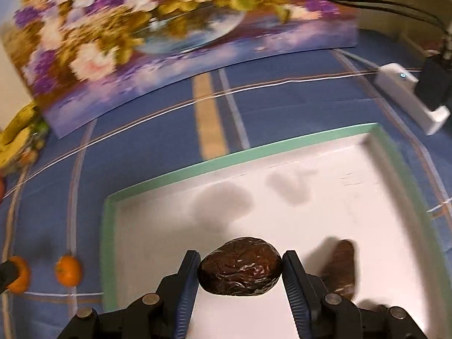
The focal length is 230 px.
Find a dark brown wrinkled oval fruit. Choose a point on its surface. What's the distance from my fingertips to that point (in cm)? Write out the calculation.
Where the fingertips would meet: at (240, 260), depth: about 12.9 cm
Dark brown wrinkled oval fruit: at (239, 266), depth: about 10.3 cm
Ahead = object depth - fingertip depth = 10.3 - 12.9 = -2.6 cm
Right of the fingertips: about -0.1 cm
Down from the fingertips: about -0.4 cm
Distance = sqrt(ahead^2 + right^2 + down^2) = sqrt((-2.6)^2 + (-0.1)^2 + (-0.4)^2) = 2.6 cm
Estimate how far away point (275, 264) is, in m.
0.109
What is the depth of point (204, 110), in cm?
26.8
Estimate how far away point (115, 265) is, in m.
0.190
